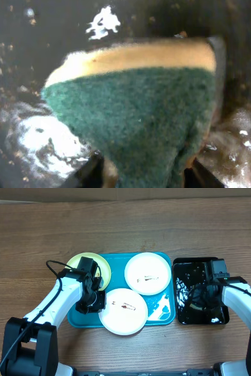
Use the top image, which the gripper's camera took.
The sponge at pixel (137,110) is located 3.9cm from the end effector's fingertips.
